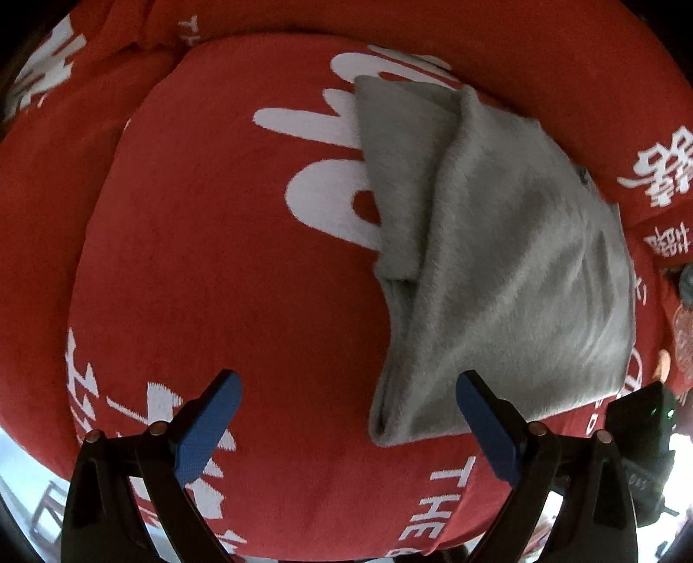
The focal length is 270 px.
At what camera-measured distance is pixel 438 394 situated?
14.4 cm

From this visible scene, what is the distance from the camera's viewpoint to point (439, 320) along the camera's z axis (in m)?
0.14

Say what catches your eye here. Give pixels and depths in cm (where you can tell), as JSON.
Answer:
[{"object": "green light", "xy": [671, 414]}, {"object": "grey fuzzy garment", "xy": [511, 268], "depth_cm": 15.3}]

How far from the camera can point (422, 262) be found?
147 mm

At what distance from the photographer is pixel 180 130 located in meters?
0.14

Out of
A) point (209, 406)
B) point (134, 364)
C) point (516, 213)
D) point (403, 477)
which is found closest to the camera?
point (209, 406)

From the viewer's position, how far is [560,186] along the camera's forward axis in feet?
0.66

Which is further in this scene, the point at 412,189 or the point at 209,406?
the point at 412,189

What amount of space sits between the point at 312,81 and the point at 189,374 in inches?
8.62

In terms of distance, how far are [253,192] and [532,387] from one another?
0.24m

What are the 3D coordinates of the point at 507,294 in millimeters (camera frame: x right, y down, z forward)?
(104, 0, 152)

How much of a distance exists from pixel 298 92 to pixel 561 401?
1.088 feet

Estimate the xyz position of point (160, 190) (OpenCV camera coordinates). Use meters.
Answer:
(-0.123, -0.068, 0.133)

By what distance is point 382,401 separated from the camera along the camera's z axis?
0.473 ft

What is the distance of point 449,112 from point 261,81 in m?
0.15

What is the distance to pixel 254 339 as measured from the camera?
0.14 meters

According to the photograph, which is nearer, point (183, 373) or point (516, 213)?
point (183, 373)

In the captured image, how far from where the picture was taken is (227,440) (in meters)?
0.13
